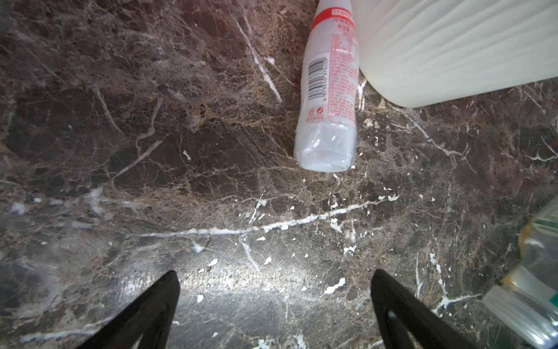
the white red-labelled plastic bottle at (326, 127) sideways distance from gripper = Right: 0.043 m
jaws-to-barcode at (318, 64) translation = Right: 0.040 m / up: 0.087 m / forward: 0.135 m
jaw tips to the white red-labelled plastic bottle at (326, 127) forward along the gripper's pointing direction = 0.096 m
